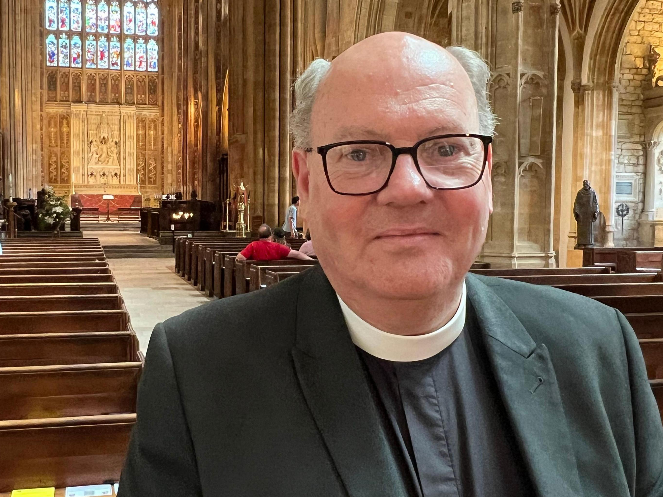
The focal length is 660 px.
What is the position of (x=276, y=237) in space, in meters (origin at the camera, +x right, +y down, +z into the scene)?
(-0.75, -0.15, 8.94)

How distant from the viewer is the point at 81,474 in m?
2.24

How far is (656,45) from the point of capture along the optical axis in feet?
59.0

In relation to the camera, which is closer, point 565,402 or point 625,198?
point 565,402

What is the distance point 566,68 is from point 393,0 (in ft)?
17.2

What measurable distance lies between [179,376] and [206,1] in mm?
26361

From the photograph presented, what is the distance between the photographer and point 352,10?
51.7 ft

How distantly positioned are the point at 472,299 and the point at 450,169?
9.8 inches

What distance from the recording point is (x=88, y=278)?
224 inches

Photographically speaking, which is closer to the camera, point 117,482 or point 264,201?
point 117,482

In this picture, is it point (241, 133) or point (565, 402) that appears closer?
point (565, 402)

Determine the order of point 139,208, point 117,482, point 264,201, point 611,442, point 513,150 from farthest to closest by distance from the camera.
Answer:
1. point 139,208
2. point 264,201
3. point 513,150
4. point 117,482
5. point 611,442

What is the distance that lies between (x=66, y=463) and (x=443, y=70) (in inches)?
75.4

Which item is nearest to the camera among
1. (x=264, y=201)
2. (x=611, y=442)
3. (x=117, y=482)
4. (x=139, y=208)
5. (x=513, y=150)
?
(x=611, y=442)

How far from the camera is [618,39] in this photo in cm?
1688

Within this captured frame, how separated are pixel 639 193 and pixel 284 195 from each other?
9321mm

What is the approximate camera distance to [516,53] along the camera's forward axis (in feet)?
26.1

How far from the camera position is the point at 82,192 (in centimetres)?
3068

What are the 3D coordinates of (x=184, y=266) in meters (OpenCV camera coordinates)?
(-2.73, 0.34, 12.12)

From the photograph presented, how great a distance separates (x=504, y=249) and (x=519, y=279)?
2.51 m

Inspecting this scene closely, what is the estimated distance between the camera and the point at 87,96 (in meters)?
31.2

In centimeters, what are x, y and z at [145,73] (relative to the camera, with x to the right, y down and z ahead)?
(-917, -867, 3199)

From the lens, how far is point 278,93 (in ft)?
55.3
